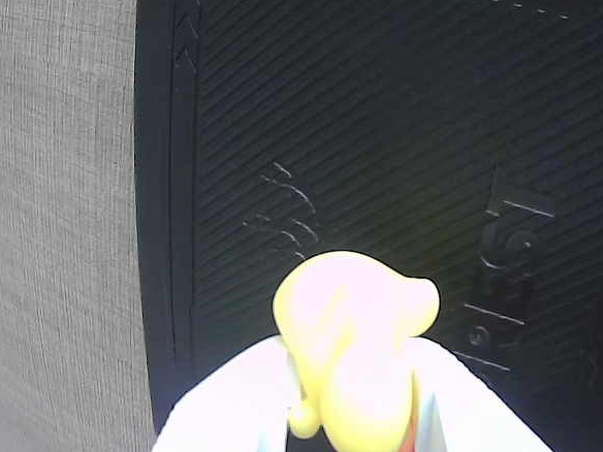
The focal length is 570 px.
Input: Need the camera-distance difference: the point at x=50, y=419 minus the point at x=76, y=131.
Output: about 89 mm
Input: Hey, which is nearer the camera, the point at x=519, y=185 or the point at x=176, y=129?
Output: the point at x=519, y=185
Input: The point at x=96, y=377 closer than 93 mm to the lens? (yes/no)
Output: no
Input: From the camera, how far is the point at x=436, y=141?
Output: about 109 mm
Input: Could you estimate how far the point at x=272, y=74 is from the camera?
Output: about 118 mm
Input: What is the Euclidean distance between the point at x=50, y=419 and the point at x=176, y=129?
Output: about 192 mm
